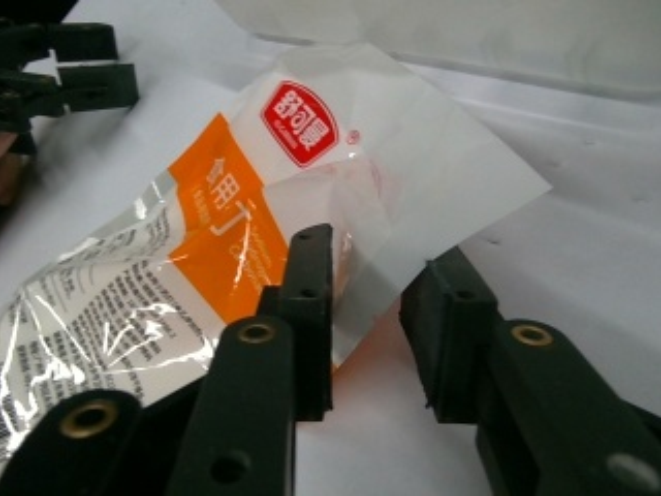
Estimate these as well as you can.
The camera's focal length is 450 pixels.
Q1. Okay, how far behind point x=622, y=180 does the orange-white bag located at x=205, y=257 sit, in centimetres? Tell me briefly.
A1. Looks like 3 centimetres.

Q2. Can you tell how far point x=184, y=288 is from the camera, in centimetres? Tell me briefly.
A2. It's roughly 14 centimetres from the lens.

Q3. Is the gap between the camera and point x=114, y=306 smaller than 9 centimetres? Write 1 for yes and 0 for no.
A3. 0

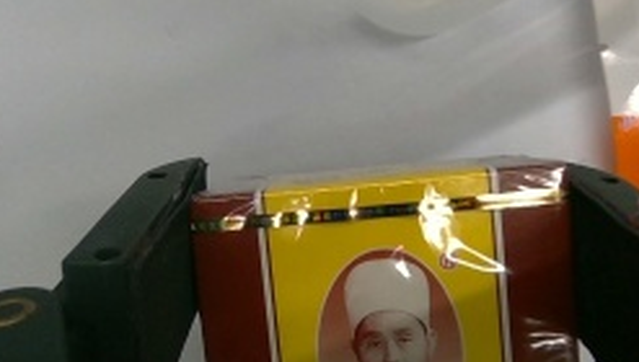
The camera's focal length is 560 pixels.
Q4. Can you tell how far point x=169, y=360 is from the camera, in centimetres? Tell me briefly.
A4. It's roughly 8 centimetres from the lens.

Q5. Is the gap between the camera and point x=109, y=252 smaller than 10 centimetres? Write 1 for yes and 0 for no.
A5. 1

